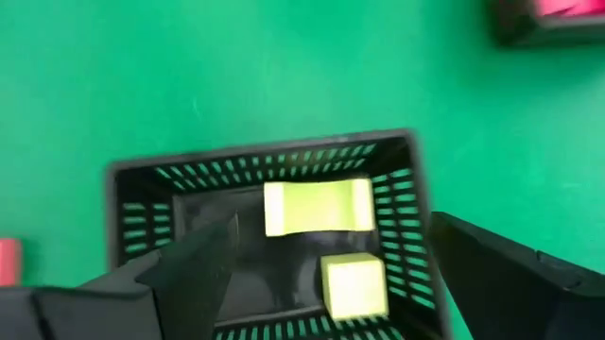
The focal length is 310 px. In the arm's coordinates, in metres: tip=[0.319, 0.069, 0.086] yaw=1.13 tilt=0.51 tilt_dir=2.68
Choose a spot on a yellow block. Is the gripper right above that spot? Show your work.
Yellow block: pixel (326, 206)
Where the gripper would land: (322, 222)
Offset right in the picture ≈ 0.002 m
Offset up in the picture ≈ 0.009 m
Picture right, in the arm's axes = (cos(yaw), sin(yaw)) = (cos(1.13), sin(1.13)) = (0.427, 0.904)
Picture up, in the arm's axes = (-sin(yaw), cos(yaw)) = (-0.904, 0.427)
Move = offset right × picture right + offset up × picture up = 0.002 × (0.427, 0.904) + 0.009 × (-0.904, 0.427) = (-0.007, 0.006) m
New position = tip + move = (0.319, 0.069) + (-0.007, 0.006) = (0.312, 0.075) m
Distance to move = √((-0.007)² + 0.006²) = 0.009 m
Lined up (within 0.02 m)? 0.009 < 0.02, so yes
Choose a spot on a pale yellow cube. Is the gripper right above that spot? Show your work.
Pale yellow cube: pixel (354, 281)
Where the gripper would land: (322, 222)
Offset right in the picture ≈ 0.015 m
Offset up in the picture ≈ -0.029 m
Picture right, in the arm's axes = (cos(yaw), sin(yaw)) = (cos(1.13), sin(1.13)) = (0.427, 0.904)
Picture up, in the arm's axes = (-sin(yaw), cos(yaw)) = (-0.904, 0.427)
Move = offset right × picture right + offset up × picture up = 0.015 × (0.427, 0.904) + (-0.029) × (-0.904, 0.427) = (0.033, 0.001) m
New position = tip + move = (0.319, 0.069) + (0.033, 0.001) = (0.352, 0.070) m
Distance to move = √(0.033² + 0.001²) = 0.033 m
Lined up (within 0.02 m)? 0.033 ≥ 0.02, so no
